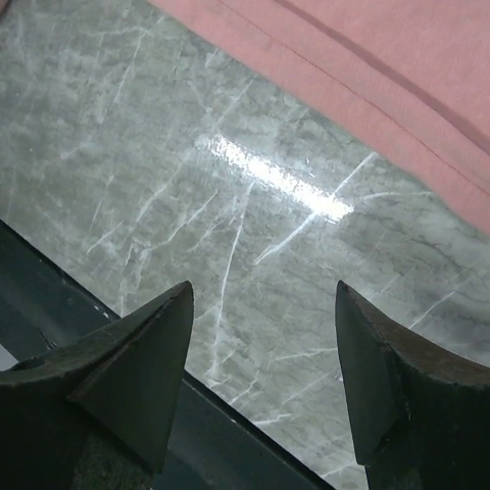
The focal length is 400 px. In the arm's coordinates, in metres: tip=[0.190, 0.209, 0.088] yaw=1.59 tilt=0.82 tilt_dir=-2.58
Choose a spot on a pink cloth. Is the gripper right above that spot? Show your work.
Pink cloth: at (471, 92)
Where the gripper would land: (338, 252)
Gap right in the image: about 0.059 m
Gap up in the image: about 0.078 m
Image right, in the arm's axes = (cos(yaw), sin(yaw)) = (cos(1.59), sin(1.59)) = (-0.019, 1.000)
Image up, in the arm's axes = (-sin(yaw), cos(yaw)) = (-1.000, -0.019)
Move = gap right * image right + gap up * image up = 0.059 * (-0.019, 1.000) + 0.078 * (-1.000, -0.019) = (-0.079, 0.058) m
Goal = tip + move = (0.190, 0.209) + (-0.079, 0.058) = (0.111, 0.267) m
Length of the move = sqrt((-0.079)^2 + 0.058^2) = 0.098 m
Lined up (within 0.02 m)? 0.098 >= 0.02, so no
